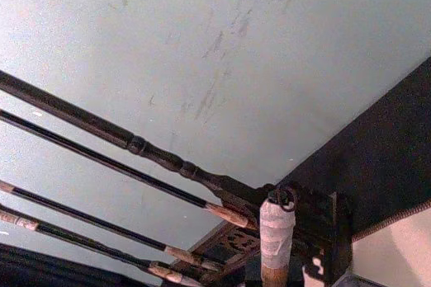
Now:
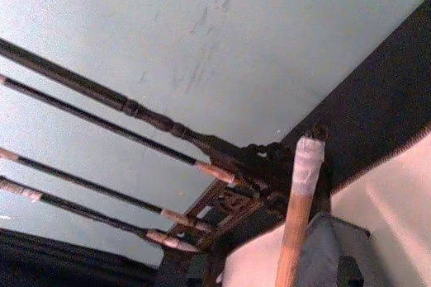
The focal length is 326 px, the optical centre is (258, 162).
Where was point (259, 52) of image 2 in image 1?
[275, 79]
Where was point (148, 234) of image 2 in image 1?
[149, 268]
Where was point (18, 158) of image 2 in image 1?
[13, 190]
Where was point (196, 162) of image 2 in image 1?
[206, 203]
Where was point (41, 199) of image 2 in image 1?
[37, 229]
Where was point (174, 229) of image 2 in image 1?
[178, 264]
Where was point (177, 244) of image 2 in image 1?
[180, 279]
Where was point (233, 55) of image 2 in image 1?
[247, 82]
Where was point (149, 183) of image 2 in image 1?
[152, 206]
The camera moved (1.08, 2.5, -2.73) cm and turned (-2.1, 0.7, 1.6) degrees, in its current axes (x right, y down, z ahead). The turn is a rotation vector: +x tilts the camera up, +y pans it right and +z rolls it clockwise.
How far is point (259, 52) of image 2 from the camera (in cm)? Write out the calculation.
Same point in image 1: (275, 79)
Lens distortion: small
With the camera's turn undone = (275, 79) rotated by (2.1, -0.7, -1.6) degrees = (269, 66)
Shift in y = 66 - 52 = 14 px
Pixels from centre = 66 - 162 = -96 px
Depth = (focal length × move down - pixels from centre × move ahead) / shift = (326 × 2.5 - (-96) × (-2.73)) / 14 = (815 - 262.08) / 14 = 552.92 / 14 = 39.5 cm
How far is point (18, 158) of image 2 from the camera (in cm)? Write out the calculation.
Same point in image 1: (13, 190)
Lens distortion: small
With the camera's turn undone = (13, 190) rotated by (2.1, -0.7, -1.6) degrees = (8, 185)
Shift in y = 185 - 158 = 27 px
Pixels from centre = 185 - 162 = 23 px
Depth = (focal length × move down - pixels from centre × move ahead) / shift = (326 × 2.5 - 23 × (-2.73)) / 27 = (815 - (-62.79)) / 27 = 877.79 / 27 = 32.5 cm
